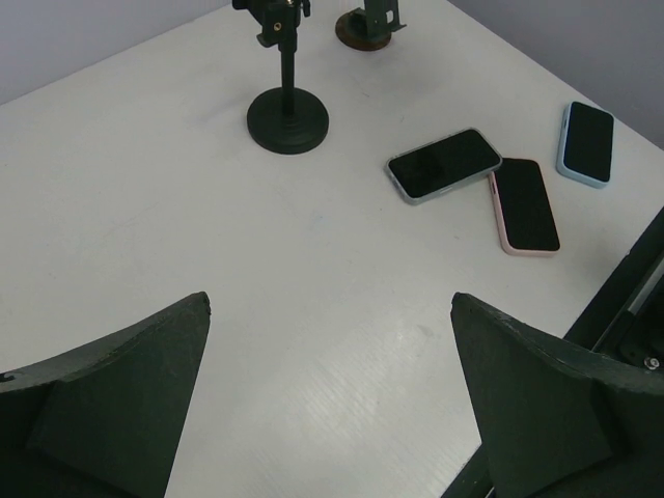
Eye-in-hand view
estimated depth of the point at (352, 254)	0.487 m
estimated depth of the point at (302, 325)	0.444 m
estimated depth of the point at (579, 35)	0.655 m
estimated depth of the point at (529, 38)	0.712 m
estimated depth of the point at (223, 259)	0.467 m
